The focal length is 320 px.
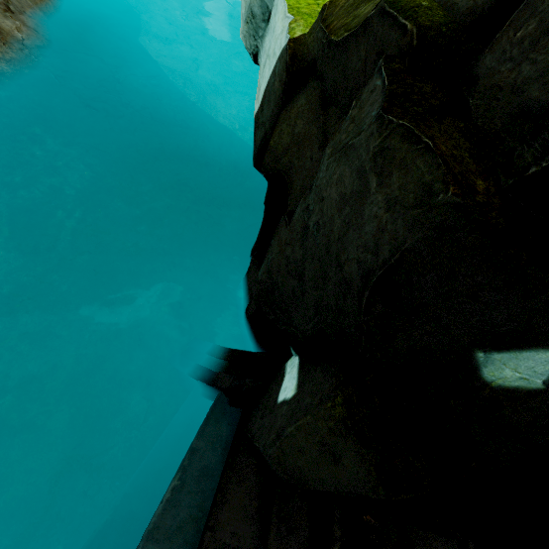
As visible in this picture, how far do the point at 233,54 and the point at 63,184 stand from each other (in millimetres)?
6080

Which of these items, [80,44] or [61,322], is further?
[80,44]

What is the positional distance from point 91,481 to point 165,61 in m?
8.20

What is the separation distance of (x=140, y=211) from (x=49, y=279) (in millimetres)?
1654

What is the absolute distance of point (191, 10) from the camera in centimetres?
886

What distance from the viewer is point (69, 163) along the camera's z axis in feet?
17.2

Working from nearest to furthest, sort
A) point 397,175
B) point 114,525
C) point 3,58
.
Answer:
point 397,175
point 114,525
point 3,58

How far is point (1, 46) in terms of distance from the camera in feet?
17.7

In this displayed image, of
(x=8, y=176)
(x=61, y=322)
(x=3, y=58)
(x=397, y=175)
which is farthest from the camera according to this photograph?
(x=3, y=58)

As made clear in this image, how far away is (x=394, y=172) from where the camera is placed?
59.2 inches

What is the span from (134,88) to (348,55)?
5.61 meters

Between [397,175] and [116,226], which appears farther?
[116,226]

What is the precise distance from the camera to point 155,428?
13.2 ft

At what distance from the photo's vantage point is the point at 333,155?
2.12 meters

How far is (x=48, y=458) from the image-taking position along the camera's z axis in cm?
364

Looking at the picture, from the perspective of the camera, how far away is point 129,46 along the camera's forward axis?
23.8ft

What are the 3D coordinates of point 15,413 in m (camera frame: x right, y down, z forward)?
(-2.84, 1.52, 3.74)

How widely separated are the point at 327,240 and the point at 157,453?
3.17 metres

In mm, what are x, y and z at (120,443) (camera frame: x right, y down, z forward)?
(-1761, 1932, 3868)

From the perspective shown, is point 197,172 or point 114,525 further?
point 197,172

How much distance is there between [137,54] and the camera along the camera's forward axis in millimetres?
7175

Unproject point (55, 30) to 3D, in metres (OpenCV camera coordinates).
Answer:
(-4.33, -4.89, 6.30)

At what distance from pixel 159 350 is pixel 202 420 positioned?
1.13 meters
